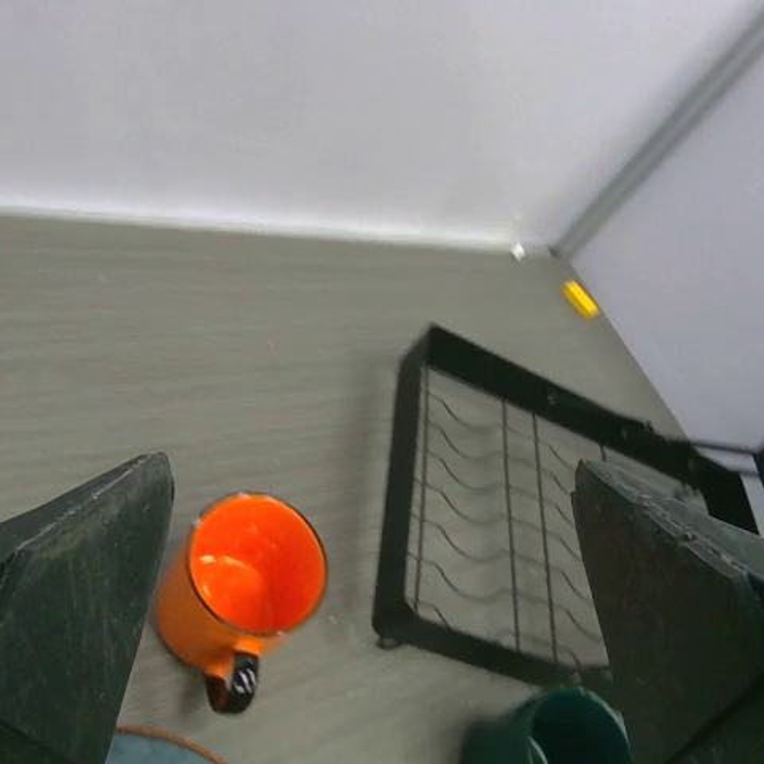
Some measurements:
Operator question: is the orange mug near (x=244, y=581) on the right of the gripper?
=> Nope
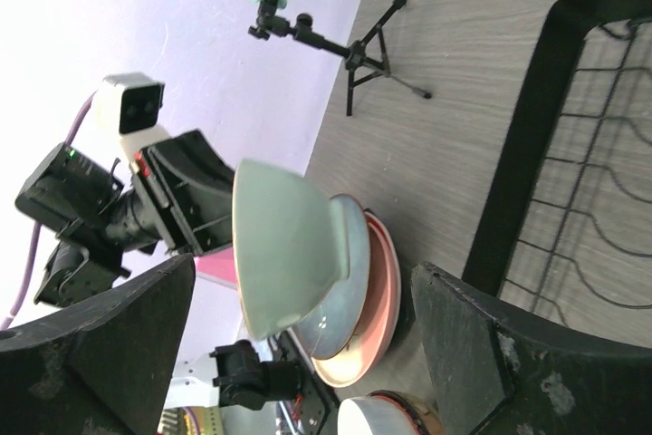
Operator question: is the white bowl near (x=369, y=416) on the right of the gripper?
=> Yep
